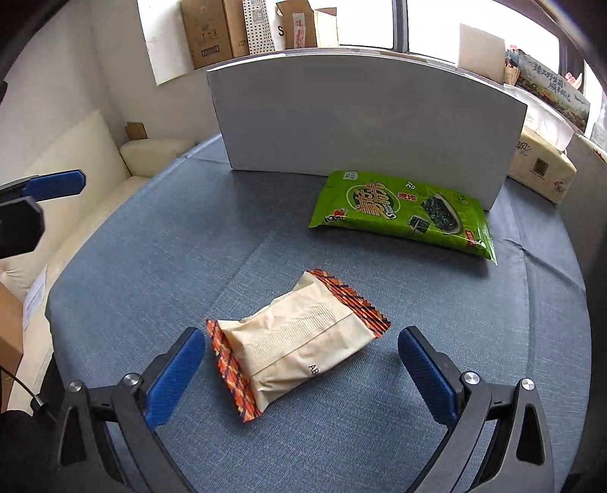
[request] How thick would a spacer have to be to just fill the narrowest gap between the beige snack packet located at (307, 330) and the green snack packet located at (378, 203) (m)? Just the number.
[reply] 0.04
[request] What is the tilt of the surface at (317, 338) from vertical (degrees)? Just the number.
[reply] 79
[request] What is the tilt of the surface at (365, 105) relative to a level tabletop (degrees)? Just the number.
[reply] 89
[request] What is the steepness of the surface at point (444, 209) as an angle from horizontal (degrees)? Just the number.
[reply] 3
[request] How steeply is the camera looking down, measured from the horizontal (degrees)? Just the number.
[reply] 49
